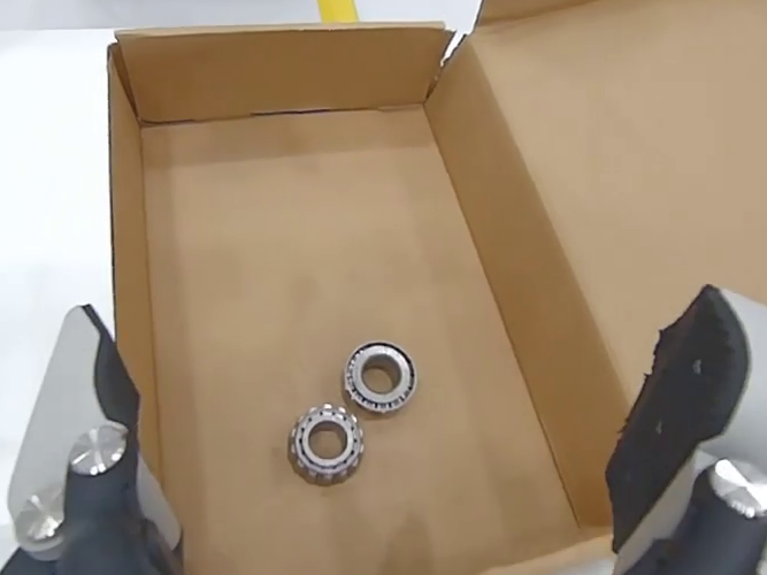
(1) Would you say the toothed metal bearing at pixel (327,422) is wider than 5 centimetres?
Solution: No.
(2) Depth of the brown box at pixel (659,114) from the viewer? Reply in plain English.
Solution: From the lens, the brown box at pixel (659,114) is about 30.6 centimetres away.
